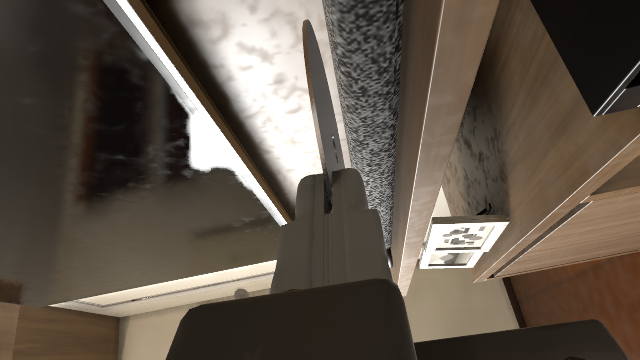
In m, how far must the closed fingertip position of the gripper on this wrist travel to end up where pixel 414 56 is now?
0.16

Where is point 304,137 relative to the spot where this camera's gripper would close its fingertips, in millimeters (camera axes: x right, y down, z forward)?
(-31, -78, 508)

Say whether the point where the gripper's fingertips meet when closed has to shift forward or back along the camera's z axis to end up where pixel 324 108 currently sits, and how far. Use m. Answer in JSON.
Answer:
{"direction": "forward", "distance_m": 0.019}

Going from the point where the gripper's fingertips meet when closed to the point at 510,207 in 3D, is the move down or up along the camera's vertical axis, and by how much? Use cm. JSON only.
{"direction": "down", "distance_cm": 4.0}

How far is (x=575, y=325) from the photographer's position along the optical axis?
0.07 meters

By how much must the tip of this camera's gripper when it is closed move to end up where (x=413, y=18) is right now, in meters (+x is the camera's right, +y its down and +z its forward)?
(0.053, -0.110, 0.097)

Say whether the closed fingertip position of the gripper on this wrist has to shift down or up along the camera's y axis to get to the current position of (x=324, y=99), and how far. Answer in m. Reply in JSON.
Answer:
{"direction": "up", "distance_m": 0.046}

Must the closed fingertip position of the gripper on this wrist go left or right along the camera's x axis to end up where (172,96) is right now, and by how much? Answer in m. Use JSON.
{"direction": "left", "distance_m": 0.159}

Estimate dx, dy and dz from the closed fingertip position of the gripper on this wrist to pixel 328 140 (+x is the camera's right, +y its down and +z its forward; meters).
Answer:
(-0.002, -0.025, 0.009)

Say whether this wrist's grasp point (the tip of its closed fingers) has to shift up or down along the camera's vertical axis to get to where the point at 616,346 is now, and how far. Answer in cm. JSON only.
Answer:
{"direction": "down", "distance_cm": 1.7}

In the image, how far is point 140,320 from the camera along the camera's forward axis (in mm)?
2360

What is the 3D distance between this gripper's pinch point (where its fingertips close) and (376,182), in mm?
342

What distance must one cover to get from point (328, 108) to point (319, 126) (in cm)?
6.6

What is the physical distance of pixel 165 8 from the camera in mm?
404

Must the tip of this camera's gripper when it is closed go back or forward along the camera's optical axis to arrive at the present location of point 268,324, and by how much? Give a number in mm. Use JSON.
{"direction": "back", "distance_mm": 106}

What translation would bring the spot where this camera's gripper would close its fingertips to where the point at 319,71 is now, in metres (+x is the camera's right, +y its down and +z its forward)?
(-0.006, -0.059, 0.030)

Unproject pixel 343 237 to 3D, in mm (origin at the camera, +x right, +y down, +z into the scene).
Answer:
(7, 16, 115)

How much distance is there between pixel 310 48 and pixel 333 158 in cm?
4.6

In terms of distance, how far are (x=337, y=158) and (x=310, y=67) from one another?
0.07 metres

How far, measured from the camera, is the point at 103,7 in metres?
0.32
